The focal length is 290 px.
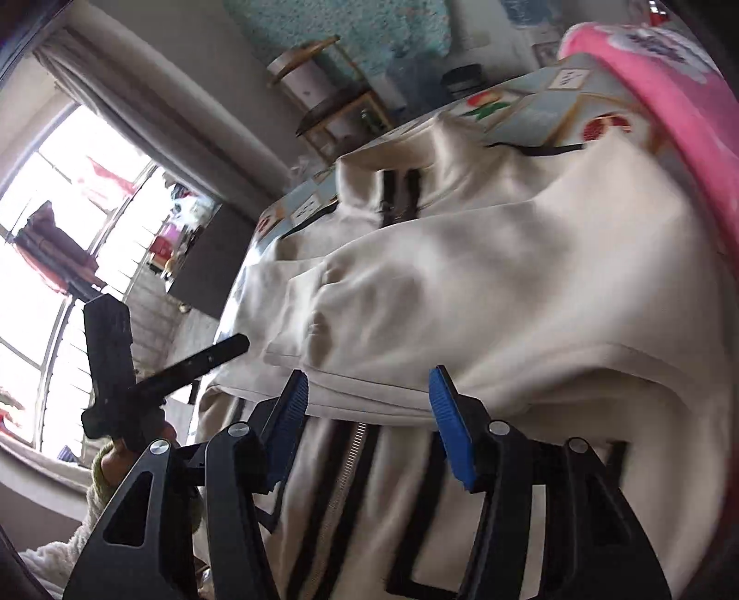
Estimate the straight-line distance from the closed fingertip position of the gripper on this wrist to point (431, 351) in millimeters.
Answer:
62

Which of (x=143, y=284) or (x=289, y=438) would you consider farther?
(x=143, y=284)

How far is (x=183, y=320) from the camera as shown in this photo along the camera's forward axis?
218.6 centimetres

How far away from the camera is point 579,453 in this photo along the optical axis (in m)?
0.056

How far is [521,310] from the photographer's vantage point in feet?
0.499

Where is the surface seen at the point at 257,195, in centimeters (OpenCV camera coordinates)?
(-67.7, -68.4, 159.8)

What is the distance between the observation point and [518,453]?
0.201 ft

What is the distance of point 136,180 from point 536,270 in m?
2.809

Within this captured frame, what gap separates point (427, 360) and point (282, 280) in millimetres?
234

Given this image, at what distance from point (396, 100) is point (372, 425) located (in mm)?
1826

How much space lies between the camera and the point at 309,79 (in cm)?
125.7

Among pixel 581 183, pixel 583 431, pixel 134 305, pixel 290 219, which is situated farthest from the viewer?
pixel 134 305

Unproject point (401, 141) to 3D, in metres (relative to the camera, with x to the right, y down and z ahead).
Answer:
(0.041, -0.190, 0.291)

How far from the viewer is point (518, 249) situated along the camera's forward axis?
168mm

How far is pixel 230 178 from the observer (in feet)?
4.680

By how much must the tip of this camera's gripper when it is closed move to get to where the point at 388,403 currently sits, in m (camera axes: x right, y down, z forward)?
(0.013, 0.026, 0.046)

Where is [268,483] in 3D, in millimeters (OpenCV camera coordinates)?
(-26, 48, 63)

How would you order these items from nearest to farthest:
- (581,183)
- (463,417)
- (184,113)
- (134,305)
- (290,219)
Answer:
(463,417), (581,183), (290,219), (184,113), (134,305)

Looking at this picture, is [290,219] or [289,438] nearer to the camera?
[289,438]

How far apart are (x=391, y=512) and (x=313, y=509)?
0.221 feet

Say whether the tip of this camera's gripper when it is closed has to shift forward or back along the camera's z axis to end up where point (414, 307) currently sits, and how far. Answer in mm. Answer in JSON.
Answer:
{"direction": "forward", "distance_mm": 69}

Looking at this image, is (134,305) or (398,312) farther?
(134,305)

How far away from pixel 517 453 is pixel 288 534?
21.5cm

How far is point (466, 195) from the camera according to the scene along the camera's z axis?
0.237 metres

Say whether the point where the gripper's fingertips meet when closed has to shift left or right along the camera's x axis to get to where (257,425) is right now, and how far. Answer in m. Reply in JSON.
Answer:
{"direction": "left", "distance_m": 0.035}

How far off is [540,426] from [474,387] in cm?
4.7

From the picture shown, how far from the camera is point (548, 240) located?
15.9 centimetres
